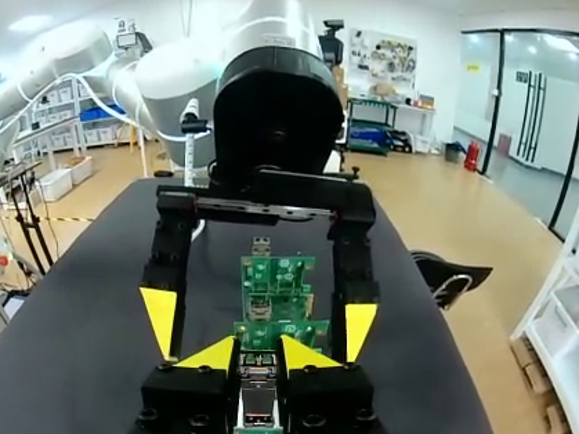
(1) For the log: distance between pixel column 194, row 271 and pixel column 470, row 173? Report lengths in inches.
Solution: The distance is about 168.9 inches.
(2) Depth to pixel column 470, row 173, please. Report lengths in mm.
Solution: Roughly 3628 millimetres from the viewpoint.
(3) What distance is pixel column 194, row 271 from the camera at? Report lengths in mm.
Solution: It's 452 millimetres away.
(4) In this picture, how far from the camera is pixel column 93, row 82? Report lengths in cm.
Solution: Pixel column 93, row 82 sits about 45.4 centimetres away.
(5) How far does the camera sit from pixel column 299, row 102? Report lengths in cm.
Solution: Depth: 13.4 centimetres.
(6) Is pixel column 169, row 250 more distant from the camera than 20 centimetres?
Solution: no
